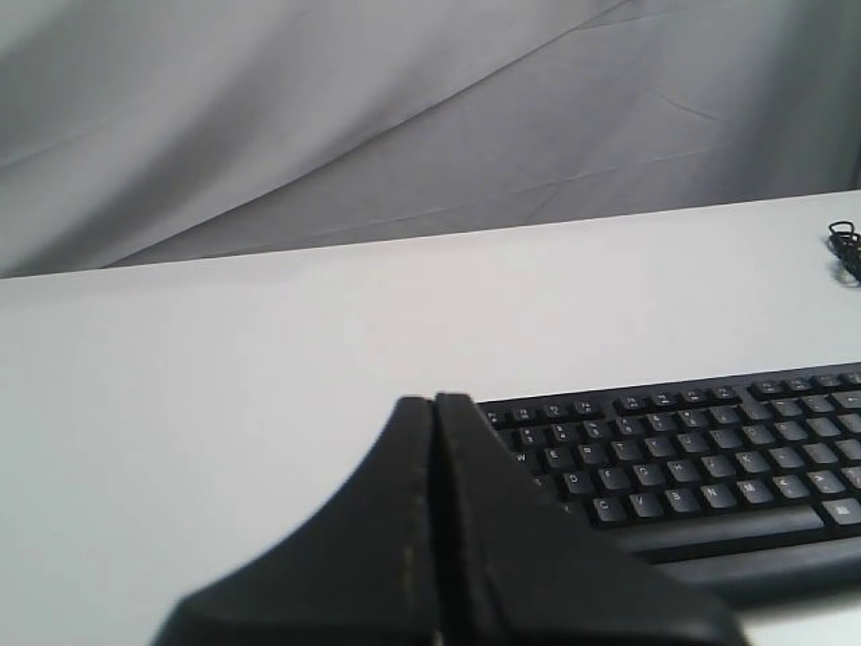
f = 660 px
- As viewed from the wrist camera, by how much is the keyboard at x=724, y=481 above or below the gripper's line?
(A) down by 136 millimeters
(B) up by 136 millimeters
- A
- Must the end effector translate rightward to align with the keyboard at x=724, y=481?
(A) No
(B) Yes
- B
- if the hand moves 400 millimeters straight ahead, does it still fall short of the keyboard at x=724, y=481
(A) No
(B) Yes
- A
